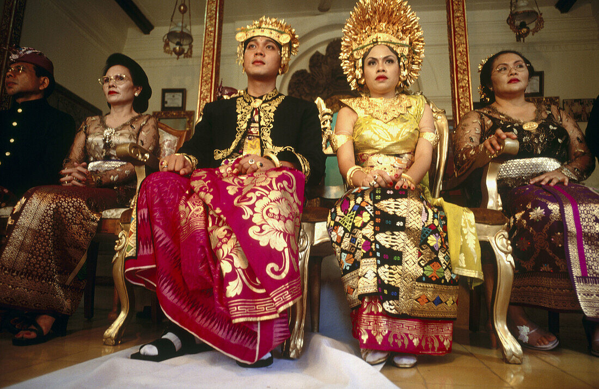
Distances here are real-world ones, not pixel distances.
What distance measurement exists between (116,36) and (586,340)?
5.58 meters

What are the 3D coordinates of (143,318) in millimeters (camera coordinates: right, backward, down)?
(-1011, -2254, 804)

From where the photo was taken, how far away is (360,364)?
3.47 feet

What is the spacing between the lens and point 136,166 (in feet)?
5.42

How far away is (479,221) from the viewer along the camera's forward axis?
1474mm

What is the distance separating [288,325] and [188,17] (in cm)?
435

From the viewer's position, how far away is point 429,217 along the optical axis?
4.46ft

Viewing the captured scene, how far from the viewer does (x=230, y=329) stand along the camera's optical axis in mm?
1146

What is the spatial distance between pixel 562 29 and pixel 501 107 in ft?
9.70

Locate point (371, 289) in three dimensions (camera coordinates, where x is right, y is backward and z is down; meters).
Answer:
(0.25, -1.23, 0.34)

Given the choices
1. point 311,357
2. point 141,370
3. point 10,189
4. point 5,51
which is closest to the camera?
point 141,370

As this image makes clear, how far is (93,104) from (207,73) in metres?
1.94

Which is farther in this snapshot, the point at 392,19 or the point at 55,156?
the point at 55,156

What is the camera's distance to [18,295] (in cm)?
151

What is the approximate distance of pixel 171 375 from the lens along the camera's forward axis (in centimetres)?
105

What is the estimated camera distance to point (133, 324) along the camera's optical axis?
204 cm

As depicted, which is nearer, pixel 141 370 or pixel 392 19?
pixel 141 370

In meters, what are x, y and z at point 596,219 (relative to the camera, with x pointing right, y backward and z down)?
(1.24, -1.45, 0.10)

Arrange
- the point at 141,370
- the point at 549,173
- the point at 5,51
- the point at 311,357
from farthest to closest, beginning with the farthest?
the point at 5,51 → the point at 549,173 → the point at 311,357 → the point at 141,370

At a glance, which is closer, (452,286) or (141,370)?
(141,370)

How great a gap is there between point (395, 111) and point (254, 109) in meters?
0.76

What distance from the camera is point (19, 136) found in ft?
7.46

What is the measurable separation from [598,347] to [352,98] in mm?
1576
